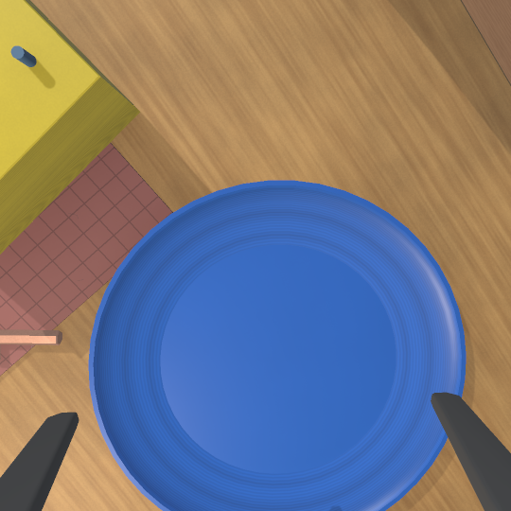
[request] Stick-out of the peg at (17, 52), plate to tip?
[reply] 9 mm
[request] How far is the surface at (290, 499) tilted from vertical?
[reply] 71 deg
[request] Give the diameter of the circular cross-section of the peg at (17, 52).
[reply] 5 mm
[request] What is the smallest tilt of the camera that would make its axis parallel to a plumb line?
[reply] 6 deg
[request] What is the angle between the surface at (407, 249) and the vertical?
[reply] 60 deg
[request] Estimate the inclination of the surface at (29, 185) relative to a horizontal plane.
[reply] 90 deg
